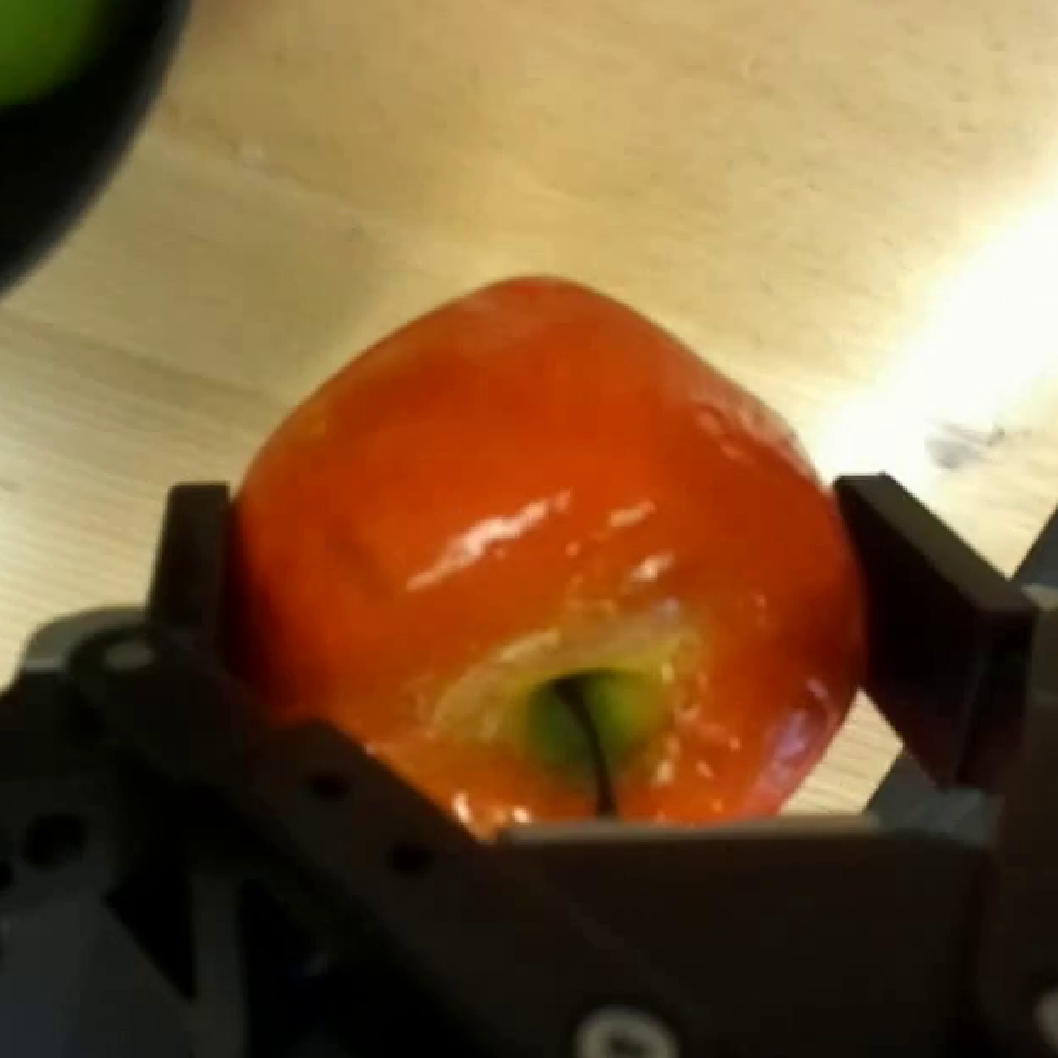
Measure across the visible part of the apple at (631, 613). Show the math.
True size ≈ 7.4 cm
Opposite edges: (287, 415), (835, 731)
Size in pixels = √((835 - 287)² + (731 - 415)²) = 633 px
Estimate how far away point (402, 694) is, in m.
0.132
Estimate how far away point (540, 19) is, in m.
0.234
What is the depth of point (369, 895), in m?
0.080
